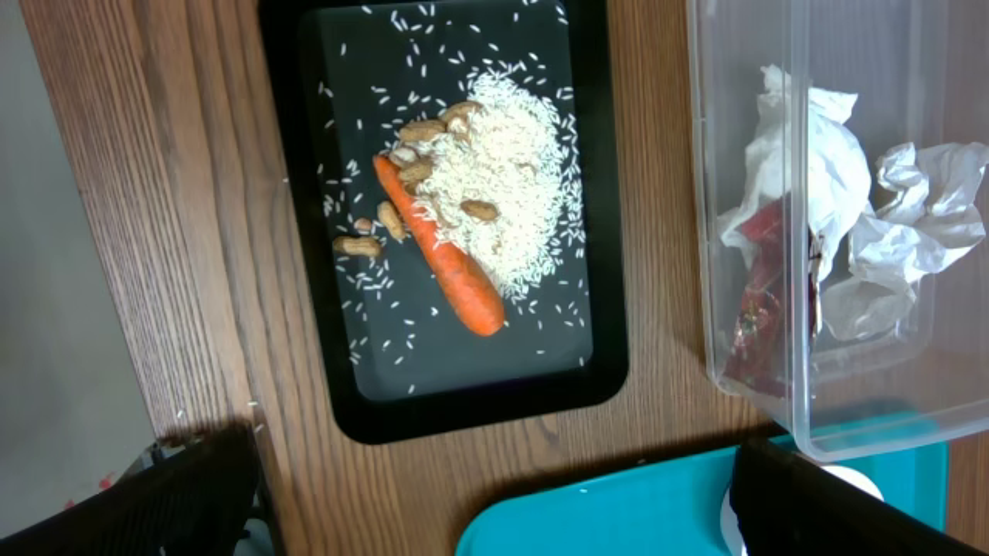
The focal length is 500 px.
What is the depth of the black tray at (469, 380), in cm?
32.1
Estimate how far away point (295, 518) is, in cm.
34.4
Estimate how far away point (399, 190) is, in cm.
29.7
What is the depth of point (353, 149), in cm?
30.3
